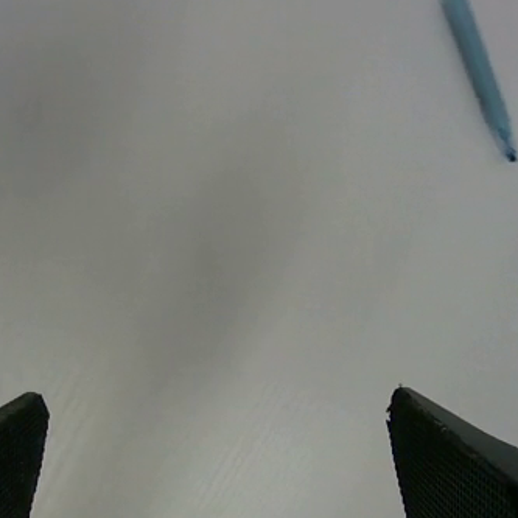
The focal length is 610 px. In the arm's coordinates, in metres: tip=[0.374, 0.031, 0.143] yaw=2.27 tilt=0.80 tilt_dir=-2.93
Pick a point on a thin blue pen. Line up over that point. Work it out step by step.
Thin blue pen: pixel (455, 2)
Where the gripper would land: (85, 314)
Gap right in the picture: about 0.197 m
Gap up in the picture: about 0.150 m
Picture right, in the arm's axes = (cos(yaw), sin(yaw)) = (cos(2.27), sin(2.27)) = (-0.644, 0.765)
Picture up, in the arm's axes = (-sin(yaw), cos(yaw)) = (-0.765, -0.644)
Move = gap right * picture right + gap up * picture up = 0.197 * (-0.644, 0.765) + 0.150 * (-0.765, -0.644) = (-0.242, 0.054) m
New position = tip + move = (0.374, 0.031) + (-0.242, 0.054) = (0.132, 0.085) m
Distance to move = sqrt((-0.242)^2 + 0.054^2) = 0.248 m
Lined up before moving (within 0.02 m)? 0.248 >= 0.02, so no
